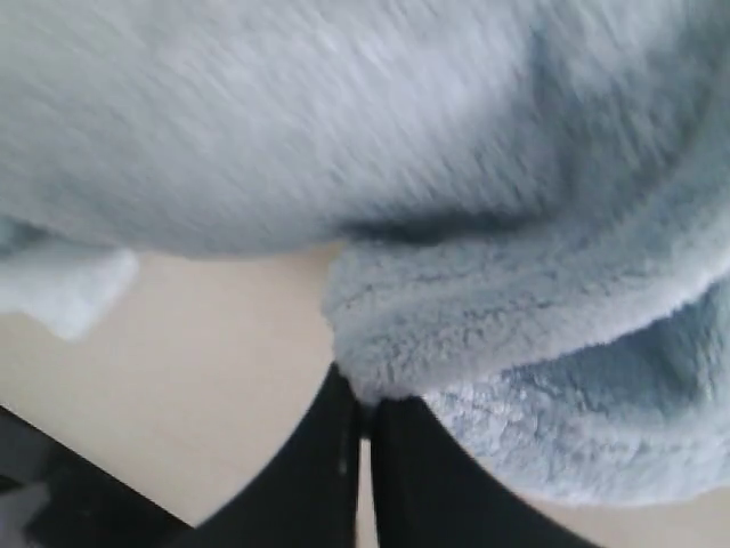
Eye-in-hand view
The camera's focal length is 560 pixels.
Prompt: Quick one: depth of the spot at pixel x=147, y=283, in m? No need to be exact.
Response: Depth: 0.24 m.

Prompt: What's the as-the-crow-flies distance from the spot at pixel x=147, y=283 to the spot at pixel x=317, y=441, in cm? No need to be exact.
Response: Somewhere around 18 cm.

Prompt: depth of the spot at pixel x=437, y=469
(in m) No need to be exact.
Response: Depth: 0.08 m.

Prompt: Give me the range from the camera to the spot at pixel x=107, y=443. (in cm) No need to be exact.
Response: About 33 cm.

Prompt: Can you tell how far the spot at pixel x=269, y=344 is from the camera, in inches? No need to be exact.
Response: 9 in from the camera.

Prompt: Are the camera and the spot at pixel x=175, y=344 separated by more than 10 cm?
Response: yes

